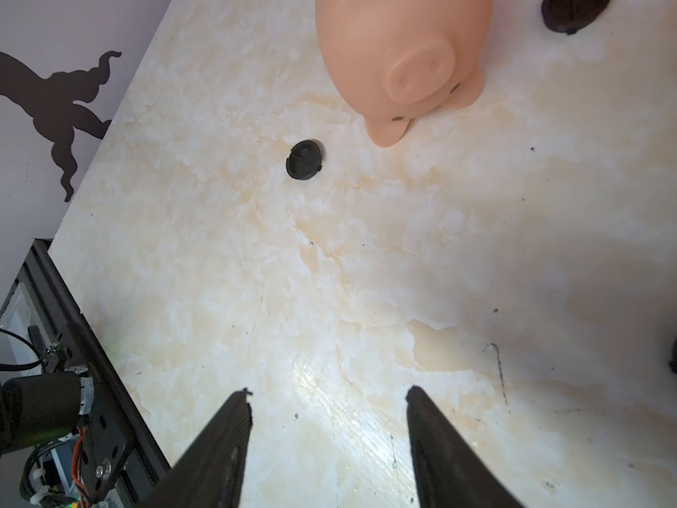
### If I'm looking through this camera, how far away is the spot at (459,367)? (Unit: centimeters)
18.4 centimeters.

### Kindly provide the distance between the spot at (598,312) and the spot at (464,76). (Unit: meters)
0.146 meters.

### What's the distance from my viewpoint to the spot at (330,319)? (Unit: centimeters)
22.4 centimeters.

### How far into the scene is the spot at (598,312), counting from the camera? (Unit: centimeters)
16.2 centimeters.

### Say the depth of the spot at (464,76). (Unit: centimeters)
17.4 centimeters.

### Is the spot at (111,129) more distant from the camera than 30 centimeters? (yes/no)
Yes.

